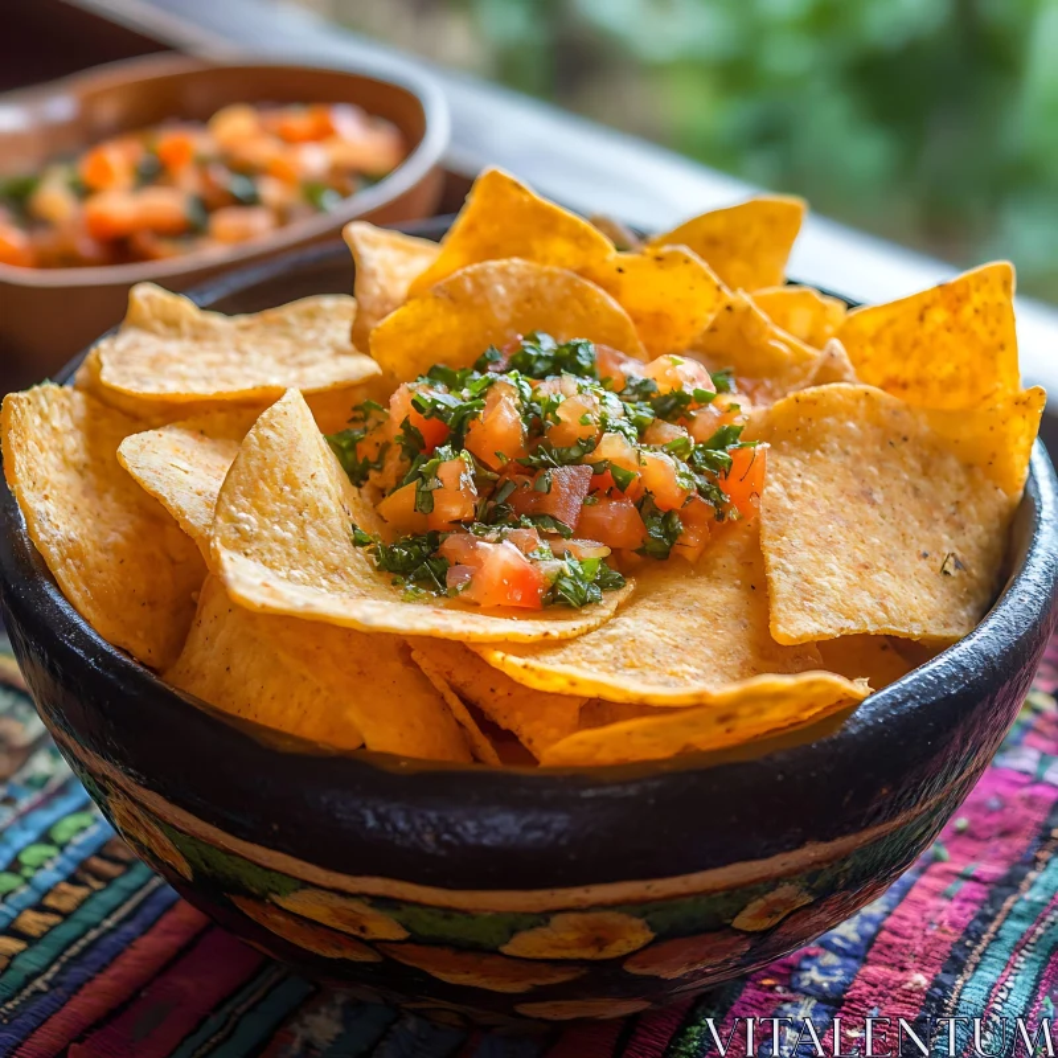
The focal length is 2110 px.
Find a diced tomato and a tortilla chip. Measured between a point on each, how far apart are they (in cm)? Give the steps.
Diced tomato: pixel (496, 573), depth ≈ 36.1 cm
Tortilla chip: pixel (322, 553), depth ≈ 36.1 cm
Difference across the image ≈ 3.0 cm
Depth difference = 36.1 − 36.1 = 0.0 cm
Total distance = √(difference across the image² + depth difference²) = √(3.0² + 0.0²) = 3.0 cm
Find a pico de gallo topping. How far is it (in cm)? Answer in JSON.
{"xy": [550, 471], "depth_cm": 38.0}
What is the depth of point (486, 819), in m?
0.329
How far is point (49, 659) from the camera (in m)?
0.362
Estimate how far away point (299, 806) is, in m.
0.336
